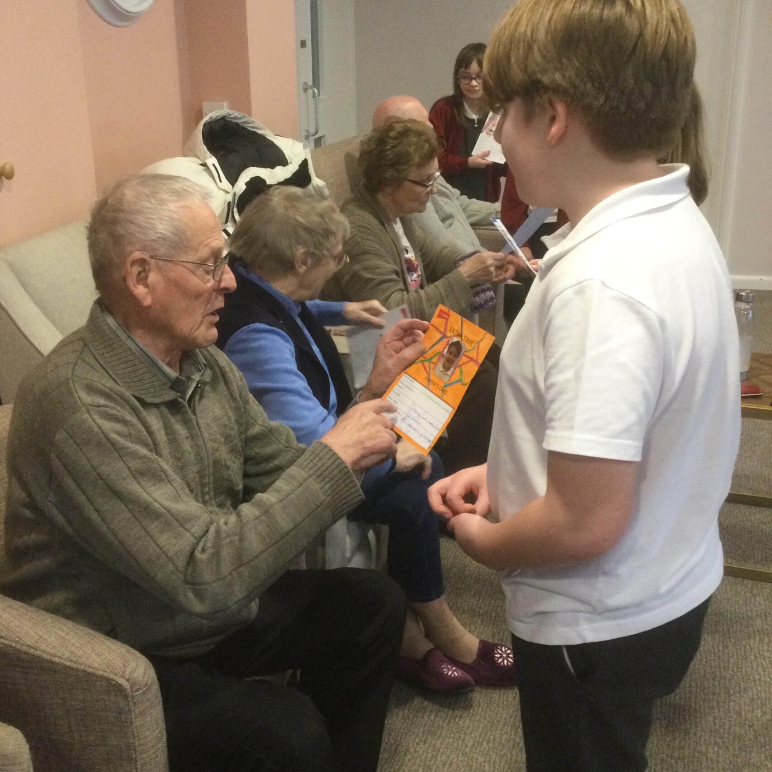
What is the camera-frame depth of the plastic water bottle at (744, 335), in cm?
275.2
